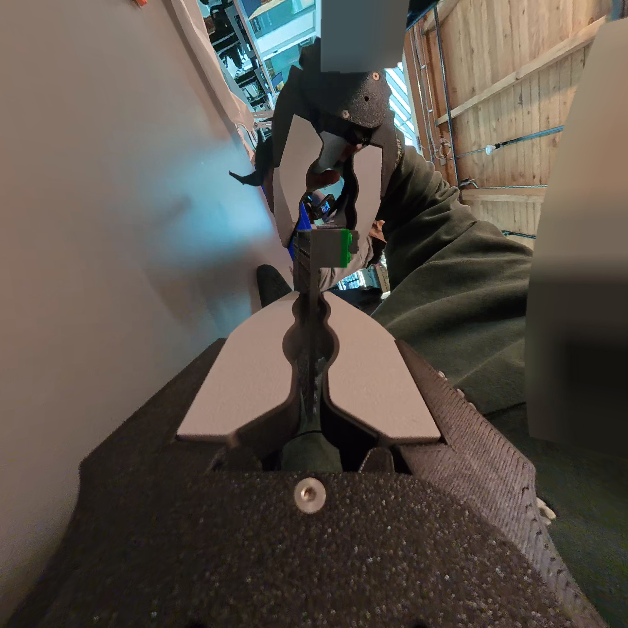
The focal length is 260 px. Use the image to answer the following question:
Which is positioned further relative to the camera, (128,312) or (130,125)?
(130,125)

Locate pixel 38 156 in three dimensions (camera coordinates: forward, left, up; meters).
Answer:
(0.120, 0.126, 0.072)

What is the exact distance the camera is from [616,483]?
0.469 ft

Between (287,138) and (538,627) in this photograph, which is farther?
(287,138)

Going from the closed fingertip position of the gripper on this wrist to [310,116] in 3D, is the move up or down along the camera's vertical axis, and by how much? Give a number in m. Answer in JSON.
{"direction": "up", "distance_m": 0.141}

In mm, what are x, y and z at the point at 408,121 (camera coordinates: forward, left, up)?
(4924, -1764, 3592)

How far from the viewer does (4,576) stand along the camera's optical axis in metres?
0.071

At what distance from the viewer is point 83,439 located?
0.100 metres

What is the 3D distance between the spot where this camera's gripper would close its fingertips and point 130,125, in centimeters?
19.9

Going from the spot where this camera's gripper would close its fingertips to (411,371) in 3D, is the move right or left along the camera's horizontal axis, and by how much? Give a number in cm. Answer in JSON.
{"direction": "right", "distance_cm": 3.2}

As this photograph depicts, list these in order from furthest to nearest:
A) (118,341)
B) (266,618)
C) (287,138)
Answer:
1. (287,138)
2. (118,341)
3. (266,618)

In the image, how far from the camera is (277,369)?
0.267 feet

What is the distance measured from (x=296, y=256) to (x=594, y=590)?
0.225 metres

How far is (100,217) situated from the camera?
14.2 centimetres

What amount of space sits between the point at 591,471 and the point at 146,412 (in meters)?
0.227

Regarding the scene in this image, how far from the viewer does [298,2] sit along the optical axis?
4936mm

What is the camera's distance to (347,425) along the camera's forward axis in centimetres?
6.8

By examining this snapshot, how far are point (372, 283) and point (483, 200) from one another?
2.426 m

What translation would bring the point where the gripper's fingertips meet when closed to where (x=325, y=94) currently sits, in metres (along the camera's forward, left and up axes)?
(0.048, -0.010, 0.151)

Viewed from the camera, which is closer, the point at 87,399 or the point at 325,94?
the point at 87,399

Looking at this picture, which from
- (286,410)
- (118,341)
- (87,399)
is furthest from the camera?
(118,341)

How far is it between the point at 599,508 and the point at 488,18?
4985 mm

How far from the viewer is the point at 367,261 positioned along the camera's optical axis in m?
1.283

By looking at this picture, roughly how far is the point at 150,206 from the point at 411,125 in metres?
6.122

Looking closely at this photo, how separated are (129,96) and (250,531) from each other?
11.82 inches

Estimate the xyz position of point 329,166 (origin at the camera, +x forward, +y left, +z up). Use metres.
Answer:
(0.249, -0.015, 0.139)

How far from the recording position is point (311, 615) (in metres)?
0.037
